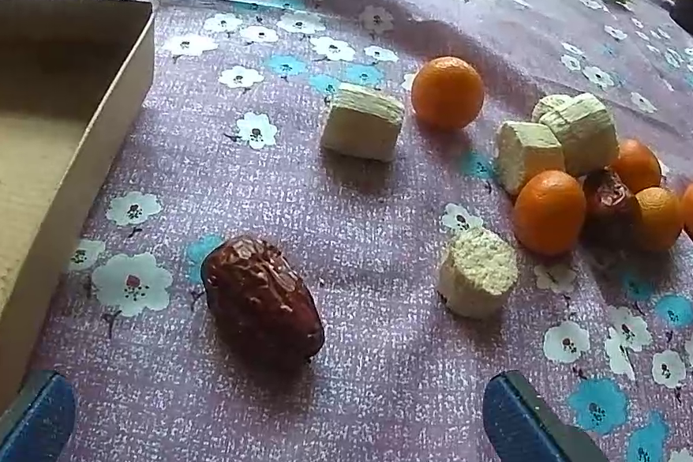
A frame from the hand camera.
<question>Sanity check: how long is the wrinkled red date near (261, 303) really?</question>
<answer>It's 43 mm long.</answer>
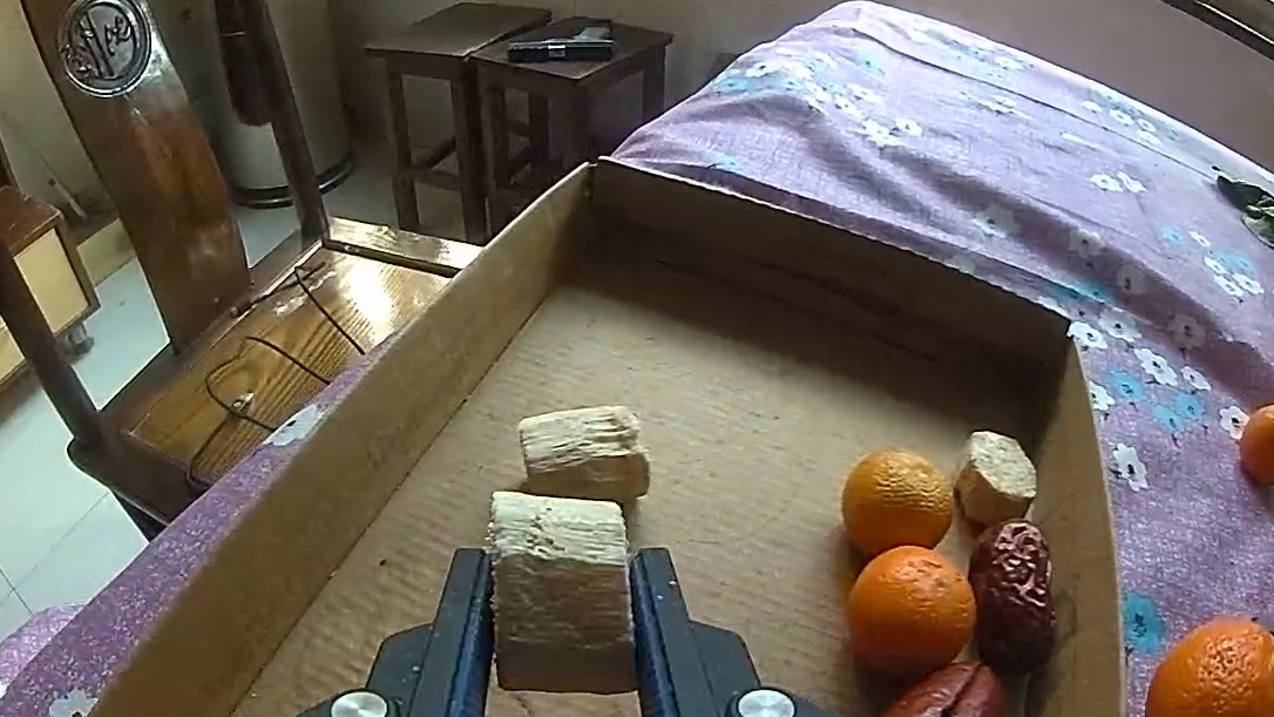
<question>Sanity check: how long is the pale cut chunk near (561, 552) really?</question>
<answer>It's 31 mm long.</answer>
